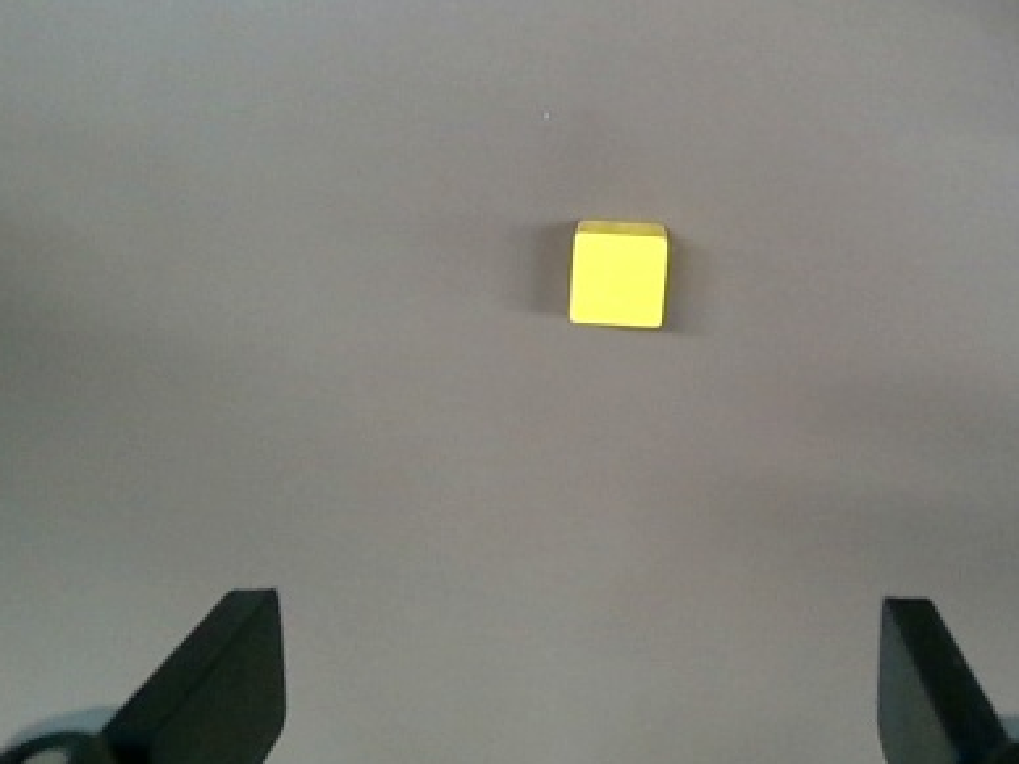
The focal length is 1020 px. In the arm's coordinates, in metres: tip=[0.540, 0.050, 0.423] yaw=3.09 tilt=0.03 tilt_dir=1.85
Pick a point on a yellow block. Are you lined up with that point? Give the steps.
Yellow block: at (618, 269)
Spot straight below the gripper: (623, 265)
Offset right in the image ≈ -0.003 m
Offset up in the image ≈ -0.002 m
Image right, in the arm's axes = (cos(yaw), sin(yaw)) = (cos(3.09), sin(3.09)) = (-0.999, 0.052)
Image up, in the arm's axes = (-sin(yaw), cos(yaw)) = (-0.052, -0.999)
Move = offset right × image right + offset up × image up = -0.003 × (-0.999, 0.052) + (-0.002) × (-0.052, -0.999) = (0.003, 0.002) m
Target = tip + move = (0.540, 0.050) + (0.003, 0.002) = (0.543, 0.052) m
Distance to move = √(0.003² + 0.002²) = 0.004 m
Lined up (within 0.02 m)? 0.004 < 0.02, so yes
